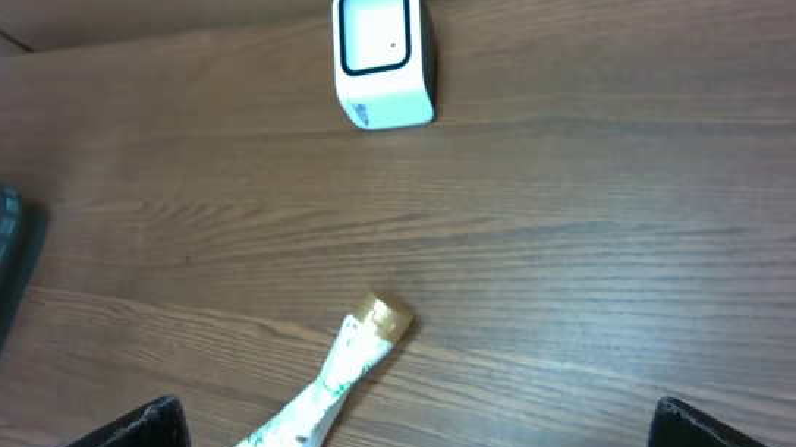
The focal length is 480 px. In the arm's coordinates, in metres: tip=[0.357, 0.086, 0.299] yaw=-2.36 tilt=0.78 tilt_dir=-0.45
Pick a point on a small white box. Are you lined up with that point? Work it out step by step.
Small white box: at (383, 30)
Spot straight below the gripper: (539, 400)
Offset right in the image ≈ -0.115 m
Offset up in the image ≈ 0.328 m
Image right, in the arm's axes = (cos(yaw), sin(yaw)) = (cos(-2.36), sin(-2.36)) = (-0.710, -0.704)
Image up, in the arm's axes = (-sin(yaw), cos(yaw)) = (0.704, -0.710)
Move = offset right · image right + offset up · image up = -0.115 · (-0.710, -0.704) + 0.328 · (0.704, -0.710) = (0.313, -0.152) m
New position = tip + move = (0.357, 0.086) + (0.313, -0.152) = (0.670, -0.066) m
Length of the move = √(0.313² + (-0.152)²) = 0.348 m
Lined up (within 0.02 m)? 0.348 ≥ 0.02, so no
